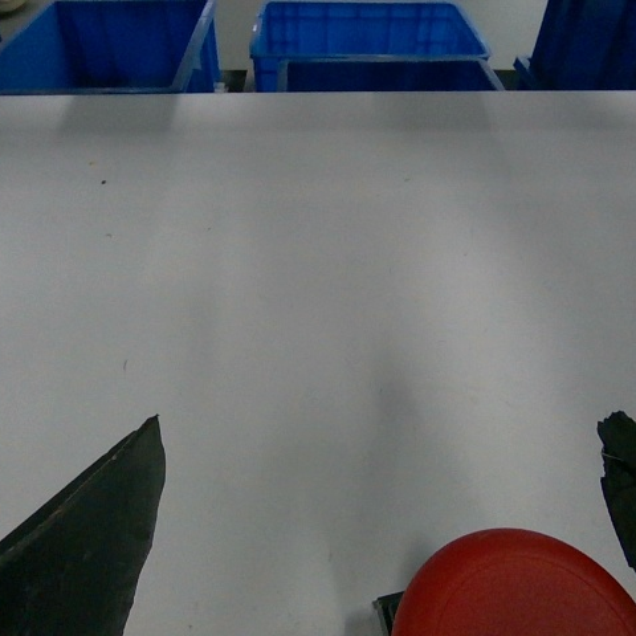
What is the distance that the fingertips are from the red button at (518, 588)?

About 0.033 metres

